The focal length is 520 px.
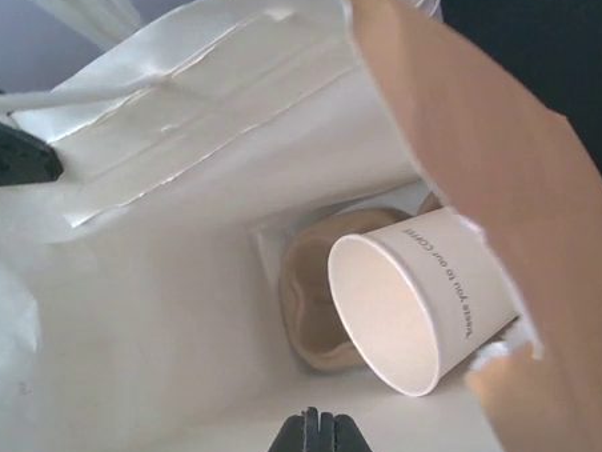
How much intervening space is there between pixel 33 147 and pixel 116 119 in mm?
32

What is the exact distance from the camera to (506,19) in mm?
499

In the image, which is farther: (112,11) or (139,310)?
(112,11)

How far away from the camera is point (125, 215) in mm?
232

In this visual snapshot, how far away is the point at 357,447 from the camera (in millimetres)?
74

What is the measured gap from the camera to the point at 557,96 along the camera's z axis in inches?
16.87

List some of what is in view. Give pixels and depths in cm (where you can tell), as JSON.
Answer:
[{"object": "cream-white paper cup", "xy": [418, 304]}, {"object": "brown pulp carrier", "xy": [308, 295], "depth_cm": 36.8}]

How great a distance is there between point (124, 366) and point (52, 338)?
3.9cm

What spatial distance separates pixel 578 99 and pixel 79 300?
395 mm

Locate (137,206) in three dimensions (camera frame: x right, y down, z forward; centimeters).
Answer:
(-7.1, -0.9, 22.9)

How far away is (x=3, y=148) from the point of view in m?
0.177

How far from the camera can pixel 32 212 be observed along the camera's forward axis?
0.212 m

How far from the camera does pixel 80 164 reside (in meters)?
0.191

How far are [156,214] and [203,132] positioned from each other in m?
0.068

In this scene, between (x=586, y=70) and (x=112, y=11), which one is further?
(x=112, y=11)

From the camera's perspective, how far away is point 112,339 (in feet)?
0.802

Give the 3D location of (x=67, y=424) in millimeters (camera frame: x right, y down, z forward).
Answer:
(-100, 85, 218)

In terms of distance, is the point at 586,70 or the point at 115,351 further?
the point at 586,70
